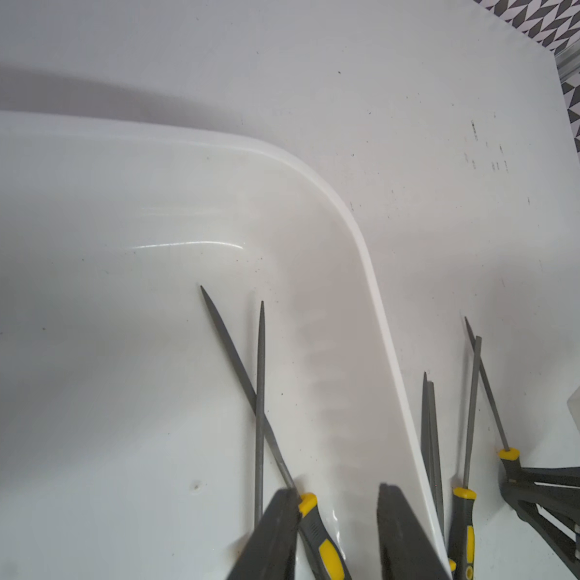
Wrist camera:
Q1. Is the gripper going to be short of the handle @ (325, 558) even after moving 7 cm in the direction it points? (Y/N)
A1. N.

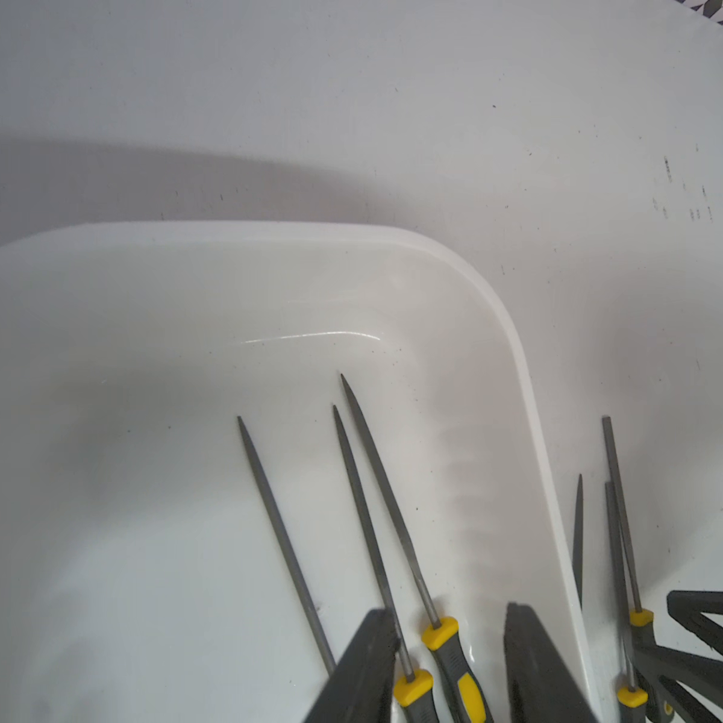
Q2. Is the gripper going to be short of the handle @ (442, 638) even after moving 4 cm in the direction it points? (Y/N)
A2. Y.

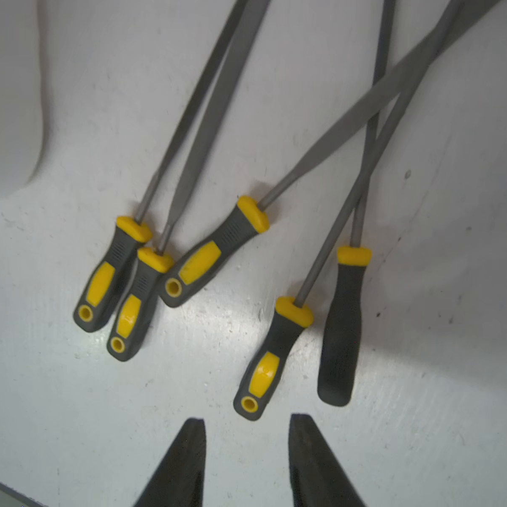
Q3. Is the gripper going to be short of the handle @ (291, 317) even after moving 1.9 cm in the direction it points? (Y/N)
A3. Y.

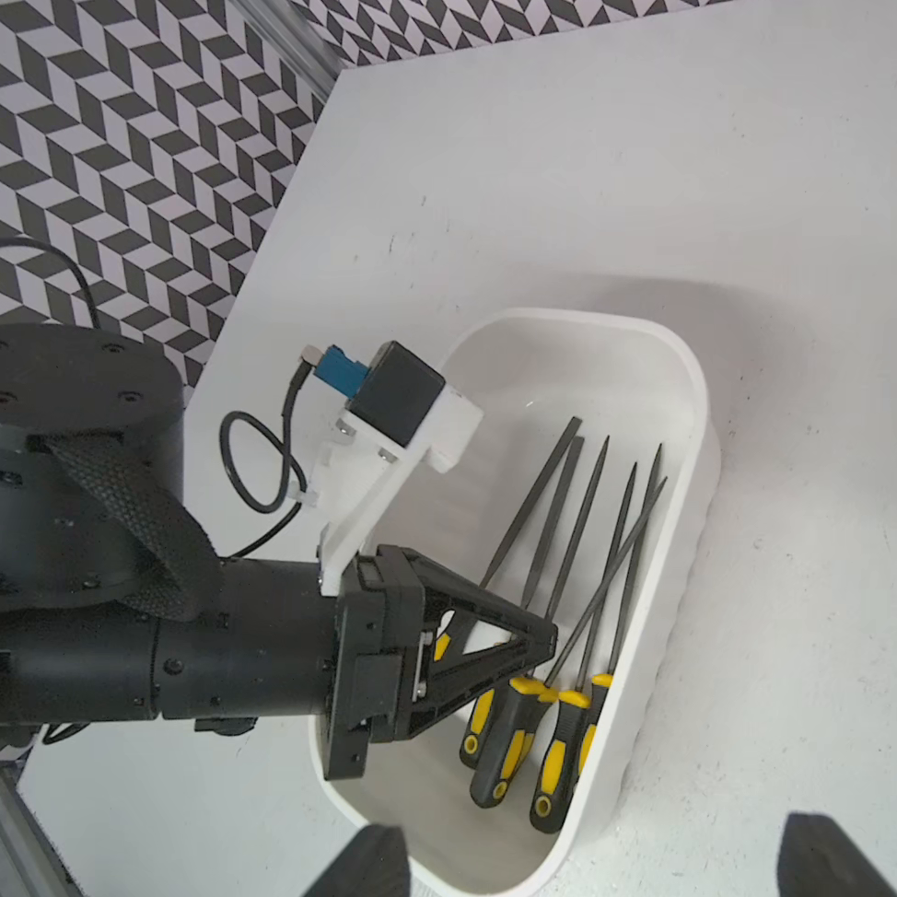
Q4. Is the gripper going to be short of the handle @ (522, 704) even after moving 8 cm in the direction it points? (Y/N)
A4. Y.

